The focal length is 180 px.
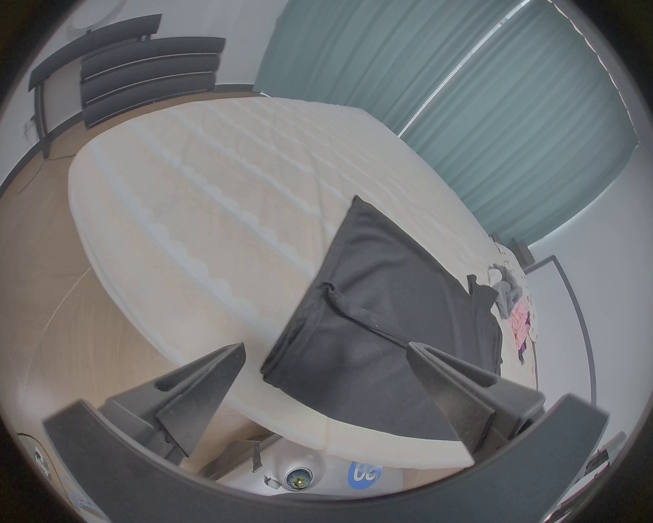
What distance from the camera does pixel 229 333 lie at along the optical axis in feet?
0.431

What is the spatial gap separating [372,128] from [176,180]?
90.5cm

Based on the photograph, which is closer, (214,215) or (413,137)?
(214,215)

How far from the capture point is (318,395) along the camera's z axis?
0.134 metres

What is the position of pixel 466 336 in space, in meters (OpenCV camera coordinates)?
(0.290, 0.155, 0.289)

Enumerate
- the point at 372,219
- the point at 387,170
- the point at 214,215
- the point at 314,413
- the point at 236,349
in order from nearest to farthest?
the point at 236,349
the point at 314,413
the point at 214,215
the point at 372,219
the point at 387,170

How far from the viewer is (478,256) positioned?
0.597 metres

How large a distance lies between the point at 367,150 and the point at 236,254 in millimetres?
528

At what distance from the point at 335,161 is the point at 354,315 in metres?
0.320

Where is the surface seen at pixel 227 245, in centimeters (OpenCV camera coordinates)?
(-9.8, -1.6, 16.2)

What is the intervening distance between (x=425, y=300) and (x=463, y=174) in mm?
1581

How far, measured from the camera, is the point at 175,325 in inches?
4.51

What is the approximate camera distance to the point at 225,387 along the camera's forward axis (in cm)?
6.9

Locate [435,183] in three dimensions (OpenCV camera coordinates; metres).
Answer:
(0.564, -0.404, 0.779)

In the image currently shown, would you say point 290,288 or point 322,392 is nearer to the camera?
point 322,392

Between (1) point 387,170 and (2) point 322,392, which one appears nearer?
(2) point 322,392

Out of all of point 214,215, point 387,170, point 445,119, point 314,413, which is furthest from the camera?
point 445,119

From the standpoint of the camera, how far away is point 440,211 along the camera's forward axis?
567mm

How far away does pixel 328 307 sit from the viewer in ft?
0.575

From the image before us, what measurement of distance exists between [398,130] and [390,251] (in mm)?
1492

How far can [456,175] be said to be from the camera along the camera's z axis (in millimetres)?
1213

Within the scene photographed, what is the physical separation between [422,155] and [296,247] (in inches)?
63.24

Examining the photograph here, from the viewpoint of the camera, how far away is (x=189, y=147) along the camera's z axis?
18.9 cm
